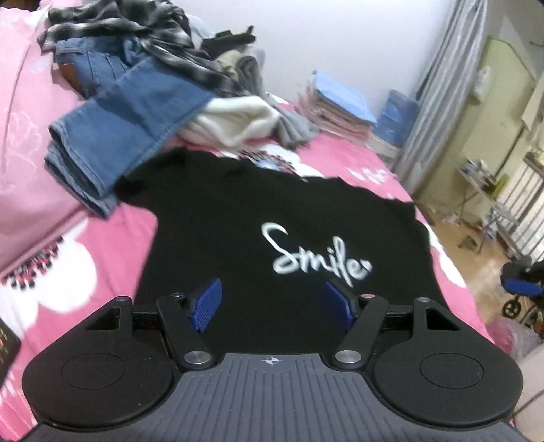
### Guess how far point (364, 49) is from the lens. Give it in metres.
Approximately 1.366m.

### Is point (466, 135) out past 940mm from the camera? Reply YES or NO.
YES.

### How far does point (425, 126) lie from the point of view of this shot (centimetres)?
Approximately 143.3cm.

